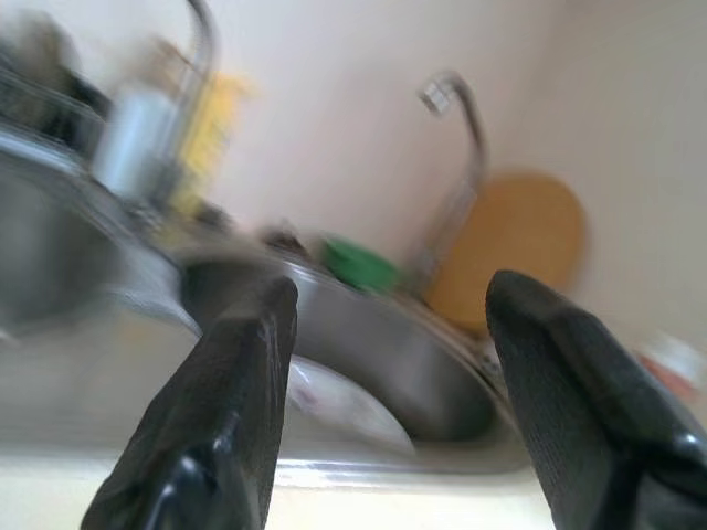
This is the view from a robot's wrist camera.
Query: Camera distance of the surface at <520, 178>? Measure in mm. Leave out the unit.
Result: 779
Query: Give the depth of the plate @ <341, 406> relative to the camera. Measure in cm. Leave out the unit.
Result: 57.4
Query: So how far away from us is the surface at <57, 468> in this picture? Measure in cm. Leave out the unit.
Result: 17.0
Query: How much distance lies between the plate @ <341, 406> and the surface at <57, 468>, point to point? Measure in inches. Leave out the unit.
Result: 16.9
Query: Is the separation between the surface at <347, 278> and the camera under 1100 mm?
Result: yes
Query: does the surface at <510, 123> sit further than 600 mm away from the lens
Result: yes
